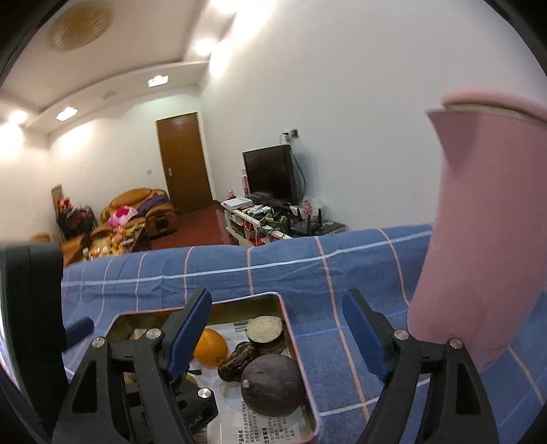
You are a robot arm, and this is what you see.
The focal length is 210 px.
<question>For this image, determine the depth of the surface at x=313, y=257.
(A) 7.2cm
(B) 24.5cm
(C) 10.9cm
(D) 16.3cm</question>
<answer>B</answer>
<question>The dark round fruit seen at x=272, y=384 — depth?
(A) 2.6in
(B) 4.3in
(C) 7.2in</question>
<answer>B</answer>
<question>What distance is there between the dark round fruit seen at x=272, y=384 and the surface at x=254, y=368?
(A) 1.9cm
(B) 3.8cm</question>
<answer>A</answer>
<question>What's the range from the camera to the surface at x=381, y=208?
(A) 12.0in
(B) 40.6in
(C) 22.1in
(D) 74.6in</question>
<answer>B</answer>
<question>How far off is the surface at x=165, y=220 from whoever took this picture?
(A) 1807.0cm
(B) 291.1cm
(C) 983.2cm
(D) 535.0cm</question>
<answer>B</answer>
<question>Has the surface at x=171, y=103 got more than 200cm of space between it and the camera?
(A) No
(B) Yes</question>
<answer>B</answer>
